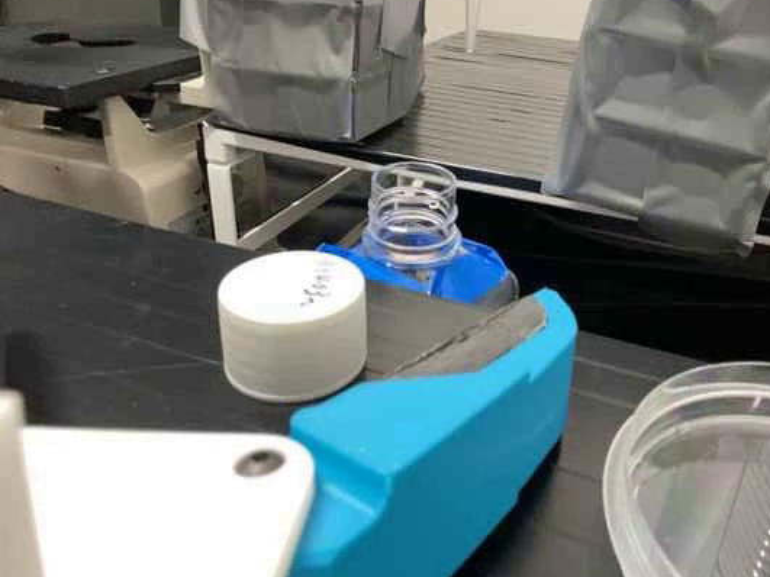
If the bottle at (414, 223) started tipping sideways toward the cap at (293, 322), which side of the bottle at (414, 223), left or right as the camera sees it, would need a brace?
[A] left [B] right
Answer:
[A] left
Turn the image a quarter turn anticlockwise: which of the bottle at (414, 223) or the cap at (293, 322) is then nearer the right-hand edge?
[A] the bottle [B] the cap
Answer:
[B] the cap
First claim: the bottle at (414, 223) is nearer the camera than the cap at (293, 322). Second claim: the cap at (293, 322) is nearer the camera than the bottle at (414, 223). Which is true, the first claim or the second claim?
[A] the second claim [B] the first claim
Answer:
[A] the second claim
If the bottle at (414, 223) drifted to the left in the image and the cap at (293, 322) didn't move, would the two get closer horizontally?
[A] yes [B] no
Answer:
[A] yes
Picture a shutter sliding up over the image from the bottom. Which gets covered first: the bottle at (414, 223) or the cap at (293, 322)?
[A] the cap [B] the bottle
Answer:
[A] the cap
